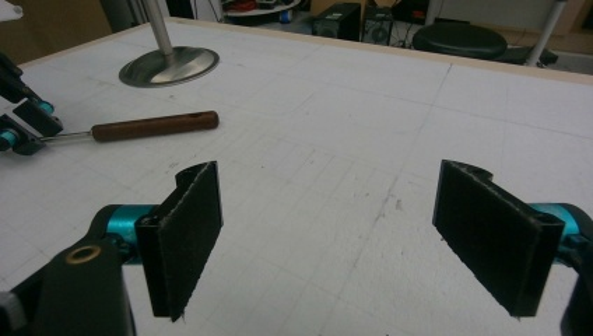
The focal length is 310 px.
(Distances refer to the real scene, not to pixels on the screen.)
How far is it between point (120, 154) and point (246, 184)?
138 mm

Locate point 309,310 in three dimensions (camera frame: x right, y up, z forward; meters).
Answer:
(0.008, -0.081, 0.173)

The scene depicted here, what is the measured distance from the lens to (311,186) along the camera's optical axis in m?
0.248

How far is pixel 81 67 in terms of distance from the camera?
0.477 m

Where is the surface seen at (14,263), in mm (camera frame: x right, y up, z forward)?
(-192, -65, 206)

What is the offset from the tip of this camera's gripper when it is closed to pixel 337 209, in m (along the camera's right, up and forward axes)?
(0.022, -0.025, 0.117)

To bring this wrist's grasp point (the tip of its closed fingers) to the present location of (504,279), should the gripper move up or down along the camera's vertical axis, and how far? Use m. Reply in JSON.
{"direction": "down", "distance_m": 0.020}

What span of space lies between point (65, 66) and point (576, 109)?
0.695 meters

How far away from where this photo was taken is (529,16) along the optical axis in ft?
5.008

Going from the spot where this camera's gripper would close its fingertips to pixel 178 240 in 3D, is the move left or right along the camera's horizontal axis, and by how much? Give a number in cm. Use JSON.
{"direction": "left", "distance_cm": 3.6}

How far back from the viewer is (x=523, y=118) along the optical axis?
31.0cm

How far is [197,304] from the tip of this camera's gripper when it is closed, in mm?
119

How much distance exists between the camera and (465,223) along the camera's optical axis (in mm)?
87

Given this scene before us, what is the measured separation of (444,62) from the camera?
16.76 inches

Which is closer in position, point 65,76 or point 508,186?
point 508,186

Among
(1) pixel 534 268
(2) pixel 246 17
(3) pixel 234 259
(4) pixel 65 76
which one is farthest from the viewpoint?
(2) pixel 246 17

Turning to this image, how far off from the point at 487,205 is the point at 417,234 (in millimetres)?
141

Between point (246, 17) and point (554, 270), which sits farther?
point (246, 17)

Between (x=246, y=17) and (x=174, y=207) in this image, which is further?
(x=246, y=17)

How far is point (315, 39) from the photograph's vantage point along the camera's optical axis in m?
0.523

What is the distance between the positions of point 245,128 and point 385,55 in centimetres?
26.2

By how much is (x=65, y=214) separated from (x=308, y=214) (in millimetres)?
192

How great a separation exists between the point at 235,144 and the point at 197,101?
112 mm

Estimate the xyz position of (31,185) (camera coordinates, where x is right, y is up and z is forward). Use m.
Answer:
(-0.234, -0.016, 0.267)

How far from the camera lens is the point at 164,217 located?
6.6 centimetres

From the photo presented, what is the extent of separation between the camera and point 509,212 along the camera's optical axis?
0.070 metres

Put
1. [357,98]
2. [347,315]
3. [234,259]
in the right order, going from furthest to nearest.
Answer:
[357,98], [234,259], [347,315]
